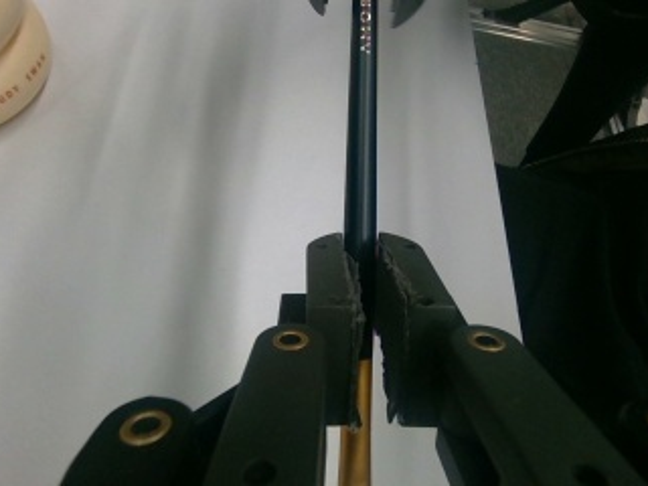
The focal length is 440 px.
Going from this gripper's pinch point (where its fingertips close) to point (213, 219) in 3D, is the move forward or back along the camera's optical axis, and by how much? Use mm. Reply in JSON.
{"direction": "forward", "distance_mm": 109}

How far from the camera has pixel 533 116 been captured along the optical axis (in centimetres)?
118.9

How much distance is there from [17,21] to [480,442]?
0.245m

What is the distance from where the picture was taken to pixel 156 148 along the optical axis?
0.758 feet

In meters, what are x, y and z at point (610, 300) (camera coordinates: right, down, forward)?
(0.200, 0.040, 0.307)

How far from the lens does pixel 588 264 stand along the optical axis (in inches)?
12.96

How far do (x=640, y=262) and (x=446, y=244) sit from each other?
6.77 inches

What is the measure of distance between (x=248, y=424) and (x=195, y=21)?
0.276 m

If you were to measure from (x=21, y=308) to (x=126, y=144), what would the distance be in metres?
0.094

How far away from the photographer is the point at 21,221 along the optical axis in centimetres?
20.4

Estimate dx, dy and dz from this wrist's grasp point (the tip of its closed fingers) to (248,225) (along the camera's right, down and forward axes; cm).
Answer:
(-4.8, -1.6, 11.1)

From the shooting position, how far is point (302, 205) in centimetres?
23.5

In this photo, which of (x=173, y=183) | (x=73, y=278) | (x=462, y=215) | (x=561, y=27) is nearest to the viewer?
(x=73, y=278)

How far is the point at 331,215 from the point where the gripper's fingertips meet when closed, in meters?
0.124

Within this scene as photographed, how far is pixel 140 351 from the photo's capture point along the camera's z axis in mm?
192

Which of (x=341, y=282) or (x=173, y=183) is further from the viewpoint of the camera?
(x=173, y=183)

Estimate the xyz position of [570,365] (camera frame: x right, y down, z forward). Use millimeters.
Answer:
(167, 83, 298)

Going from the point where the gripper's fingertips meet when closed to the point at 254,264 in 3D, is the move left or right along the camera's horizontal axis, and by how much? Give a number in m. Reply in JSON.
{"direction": "left", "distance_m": 0.044}

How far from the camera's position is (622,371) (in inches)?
11.14

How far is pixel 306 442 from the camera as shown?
52mm

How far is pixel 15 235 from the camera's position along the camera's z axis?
20.0cm

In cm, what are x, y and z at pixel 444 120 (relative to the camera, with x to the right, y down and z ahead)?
(7.6, -7.7, 27.7)

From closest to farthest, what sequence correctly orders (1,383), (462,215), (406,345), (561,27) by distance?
(406,345) → (1,383) → (462,215) → (561,27)

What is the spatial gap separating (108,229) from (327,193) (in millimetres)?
112

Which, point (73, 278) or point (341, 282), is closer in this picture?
point (341, 282)

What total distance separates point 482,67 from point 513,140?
24.2 cm

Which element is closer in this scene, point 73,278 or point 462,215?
point 73,278
